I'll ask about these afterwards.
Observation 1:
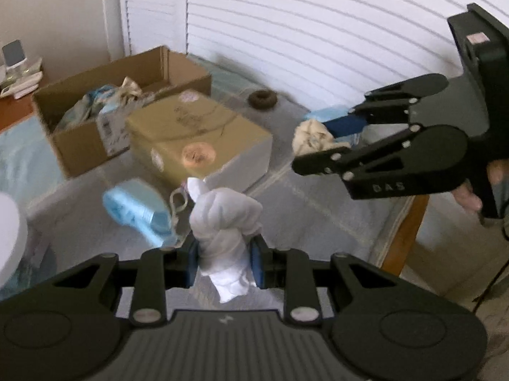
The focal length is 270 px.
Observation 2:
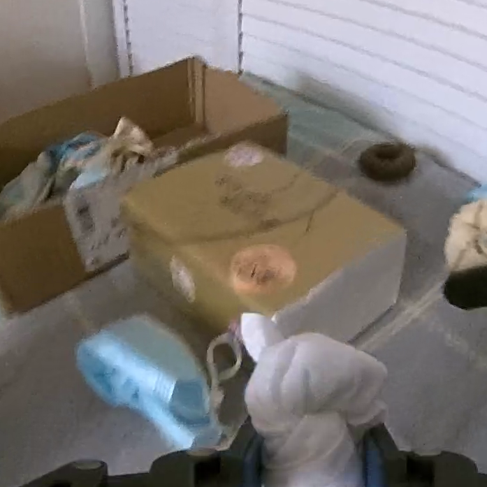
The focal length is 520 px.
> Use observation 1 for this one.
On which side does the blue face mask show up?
Left
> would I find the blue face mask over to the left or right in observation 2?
Left
